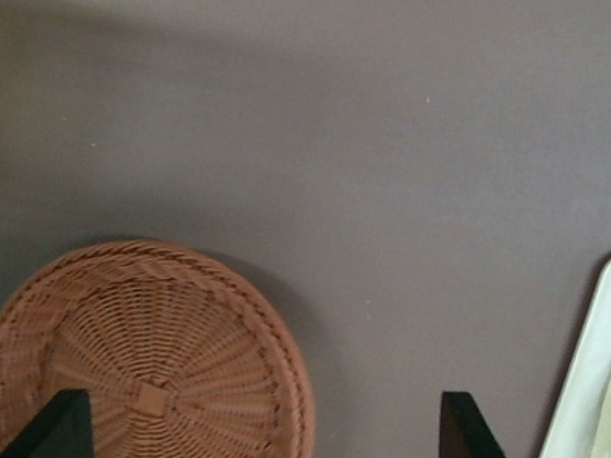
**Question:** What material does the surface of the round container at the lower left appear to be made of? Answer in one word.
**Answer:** Wicker

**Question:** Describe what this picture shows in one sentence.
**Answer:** A round, brown woven basket sits on a plain grey surface, with part of a pale object at the right edge and two dark gripper fingertips at the bottom.

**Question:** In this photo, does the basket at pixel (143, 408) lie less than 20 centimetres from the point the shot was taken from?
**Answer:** no

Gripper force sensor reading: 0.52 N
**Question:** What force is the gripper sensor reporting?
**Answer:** 0.52 N

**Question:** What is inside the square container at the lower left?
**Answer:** The container is round, and it looks empty.

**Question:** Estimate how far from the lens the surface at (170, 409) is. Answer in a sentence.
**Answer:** I'd say 54.0 centimetres.

